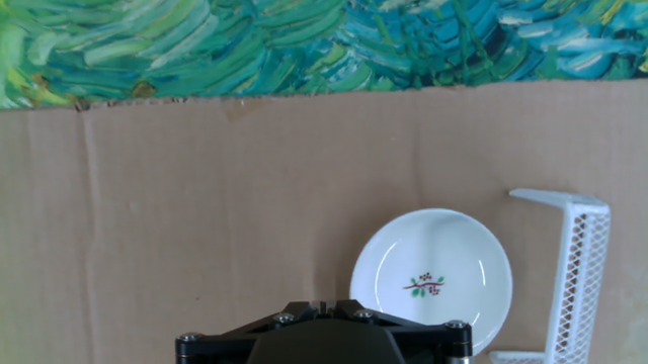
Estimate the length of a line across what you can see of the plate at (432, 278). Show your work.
Physical span ≈ 9.7 cm
Edges: (370, 241), (510, 302)
Span in the image = √((510 - 370)² + (302 - 241)²) = 153 px
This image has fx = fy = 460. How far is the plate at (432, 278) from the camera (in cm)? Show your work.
Distance = focal length · physical span / span in the image = 460 · 9.7 / 153 = 29.2 cm
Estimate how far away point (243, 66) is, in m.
0.280
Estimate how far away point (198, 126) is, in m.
0.277
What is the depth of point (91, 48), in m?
0.269
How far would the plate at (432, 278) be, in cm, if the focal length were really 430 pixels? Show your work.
Distance = focal length · physical span / span in the image = 430 · 9.7 / 153 = 27.3 cm
